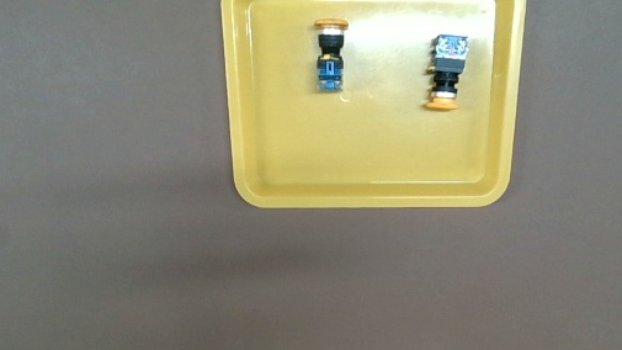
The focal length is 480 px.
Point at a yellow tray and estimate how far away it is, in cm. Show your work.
Location: (361, 146)
Opposite edges: (228, 86), (517, 86)
Size in the image = 517 - 228 = 289 px
True size ~ 33.1 cm
Distance from the camera = focal length * true size / size in the image = 480 * 33.1 / 289 = 55.0 cm
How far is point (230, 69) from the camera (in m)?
0.55
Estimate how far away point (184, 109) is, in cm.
58.0
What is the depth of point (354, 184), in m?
0.60
